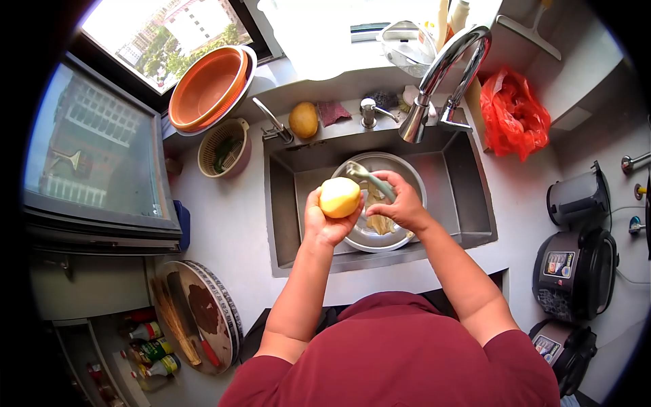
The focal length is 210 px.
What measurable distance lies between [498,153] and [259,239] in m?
0.726

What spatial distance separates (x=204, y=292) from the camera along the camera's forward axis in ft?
1.602

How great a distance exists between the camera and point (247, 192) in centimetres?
60.5

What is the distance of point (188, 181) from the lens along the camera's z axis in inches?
24.94

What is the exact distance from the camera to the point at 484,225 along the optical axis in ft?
1.775

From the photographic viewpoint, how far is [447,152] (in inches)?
27.95

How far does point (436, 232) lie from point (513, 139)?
32.6 cm

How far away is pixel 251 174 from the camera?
0.607 metres

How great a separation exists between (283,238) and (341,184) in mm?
319

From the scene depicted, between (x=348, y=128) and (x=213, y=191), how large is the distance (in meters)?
0.497

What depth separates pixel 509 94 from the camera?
402mm

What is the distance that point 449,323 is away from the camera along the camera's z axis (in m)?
0.243

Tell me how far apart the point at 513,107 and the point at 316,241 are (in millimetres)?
637

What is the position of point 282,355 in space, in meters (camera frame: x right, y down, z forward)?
(-0.091, 0.215, 0.252)

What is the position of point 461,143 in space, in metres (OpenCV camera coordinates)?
(0.396, -0.233, 0.597)

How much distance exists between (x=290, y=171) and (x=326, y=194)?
0.434m

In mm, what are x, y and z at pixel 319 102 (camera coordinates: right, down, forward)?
(-74, -336, 576)

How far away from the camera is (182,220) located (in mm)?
561
